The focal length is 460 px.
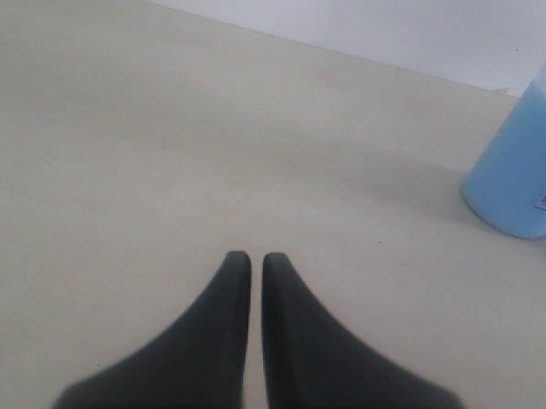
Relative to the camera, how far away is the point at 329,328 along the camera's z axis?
0.082 meters

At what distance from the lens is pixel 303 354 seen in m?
0.071

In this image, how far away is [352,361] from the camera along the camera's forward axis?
6.9 centimetres

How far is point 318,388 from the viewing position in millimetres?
59

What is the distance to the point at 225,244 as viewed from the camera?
281 mm

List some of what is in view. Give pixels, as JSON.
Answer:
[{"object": "bottle", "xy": [522, 172]}]

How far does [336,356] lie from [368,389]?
1.2cm

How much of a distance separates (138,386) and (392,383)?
3.2 centimetres

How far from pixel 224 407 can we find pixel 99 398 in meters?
0.014

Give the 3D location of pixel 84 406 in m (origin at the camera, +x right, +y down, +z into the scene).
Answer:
(-0.021, 0.022, 0.051)

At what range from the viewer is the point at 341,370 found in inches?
2.59

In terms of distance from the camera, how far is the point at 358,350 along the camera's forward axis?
0.243ft

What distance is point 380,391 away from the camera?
0.059 meters

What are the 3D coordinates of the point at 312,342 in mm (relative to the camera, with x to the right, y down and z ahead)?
(6, 22, 75)
